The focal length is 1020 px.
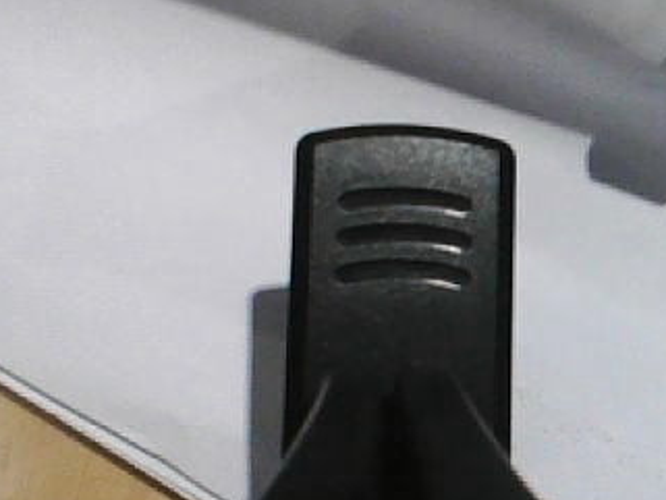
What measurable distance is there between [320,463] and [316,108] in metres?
0.167

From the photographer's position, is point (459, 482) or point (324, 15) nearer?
point (459, 482)

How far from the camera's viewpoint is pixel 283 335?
0.229 meters

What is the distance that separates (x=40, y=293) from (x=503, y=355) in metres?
0.122

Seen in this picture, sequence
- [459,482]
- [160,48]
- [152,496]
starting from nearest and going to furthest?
[459,482] < [152,496] < [160,48]

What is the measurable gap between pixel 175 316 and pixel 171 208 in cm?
2.6

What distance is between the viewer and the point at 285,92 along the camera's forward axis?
0.253 meters

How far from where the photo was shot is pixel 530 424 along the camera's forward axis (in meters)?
0.225

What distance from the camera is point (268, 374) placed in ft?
0.739

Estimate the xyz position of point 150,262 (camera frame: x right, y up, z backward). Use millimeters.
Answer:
(-41, -3, -236)

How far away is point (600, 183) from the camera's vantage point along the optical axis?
0.247 m

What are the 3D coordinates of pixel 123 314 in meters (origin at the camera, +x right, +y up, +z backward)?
(-0.046, -0.014, -0.231)

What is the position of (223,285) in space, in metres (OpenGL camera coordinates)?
(-0.025, -0.008, -0.234)

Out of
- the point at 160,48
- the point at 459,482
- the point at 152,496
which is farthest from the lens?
the point at 160,48

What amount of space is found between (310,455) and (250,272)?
14.0 centimetres

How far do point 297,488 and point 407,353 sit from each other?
6.0 cm

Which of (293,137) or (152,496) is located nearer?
(152,496)

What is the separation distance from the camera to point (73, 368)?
0.228 metres

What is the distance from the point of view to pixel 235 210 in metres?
0.241

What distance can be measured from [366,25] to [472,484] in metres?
0.171

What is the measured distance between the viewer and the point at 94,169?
243 mm

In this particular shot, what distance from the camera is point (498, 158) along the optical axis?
0.145m
